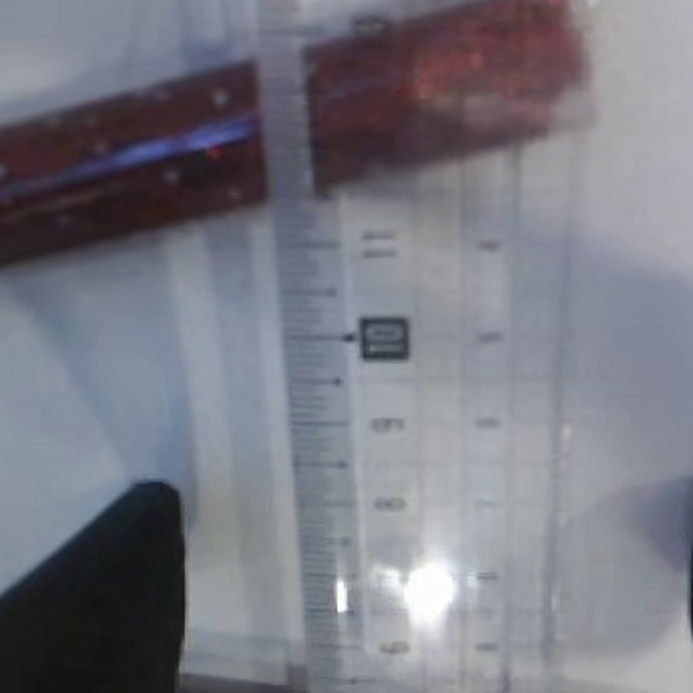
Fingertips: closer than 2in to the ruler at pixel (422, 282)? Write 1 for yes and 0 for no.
1
